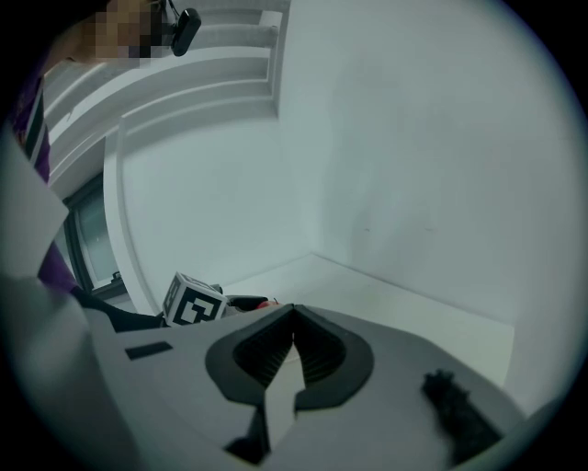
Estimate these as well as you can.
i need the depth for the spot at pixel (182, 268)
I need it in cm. 55.7 cm
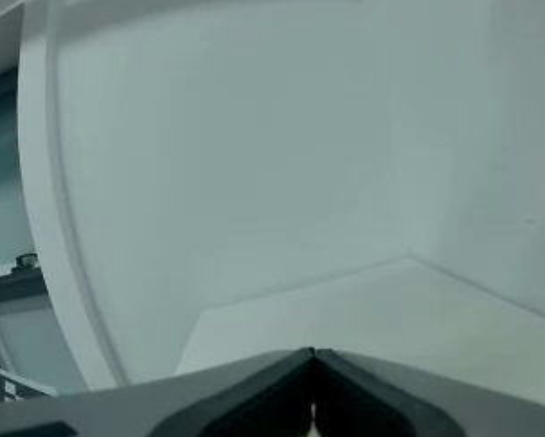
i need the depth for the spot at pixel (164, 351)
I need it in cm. 73.4 cm
